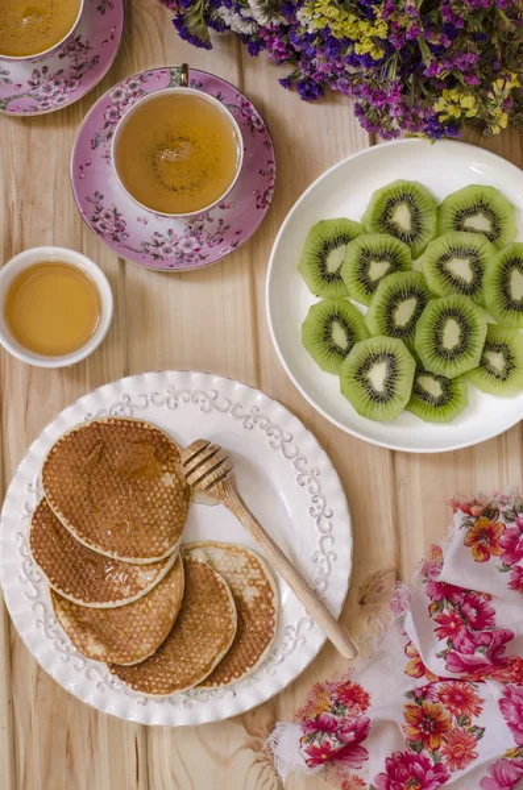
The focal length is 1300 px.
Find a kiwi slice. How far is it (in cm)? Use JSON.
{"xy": [378, 377], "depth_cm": 82.1}
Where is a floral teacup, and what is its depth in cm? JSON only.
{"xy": [152, 102], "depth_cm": 80.3}
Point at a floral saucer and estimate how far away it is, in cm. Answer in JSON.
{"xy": [156, 228], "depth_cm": 83.7}
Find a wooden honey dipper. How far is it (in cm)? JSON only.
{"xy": [224, 489], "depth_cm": 81.5}
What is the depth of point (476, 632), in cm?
82.9
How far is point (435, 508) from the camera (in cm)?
85.2
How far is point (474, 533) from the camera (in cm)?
83.9
